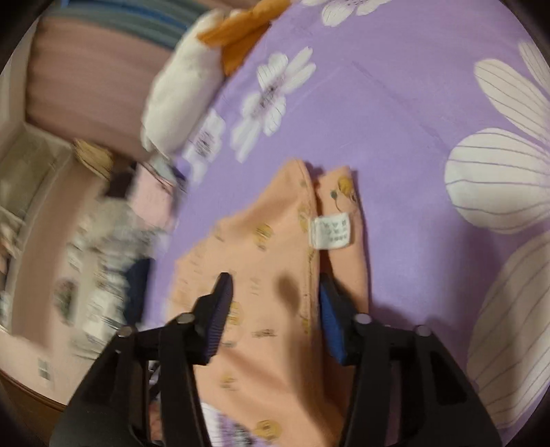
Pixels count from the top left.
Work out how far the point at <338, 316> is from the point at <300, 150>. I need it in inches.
The distance is about 6.8 in.
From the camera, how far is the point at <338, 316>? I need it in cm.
Somewhere near 8.0 cm.
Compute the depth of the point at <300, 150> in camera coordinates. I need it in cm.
Close to 21.0 cm.
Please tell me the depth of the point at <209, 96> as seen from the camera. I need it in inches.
The point at <209, 96> sits about 18.9 in away.
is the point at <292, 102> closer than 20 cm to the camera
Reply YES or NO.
NO.
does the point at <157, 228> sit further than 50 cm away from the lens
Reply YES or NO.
YES.
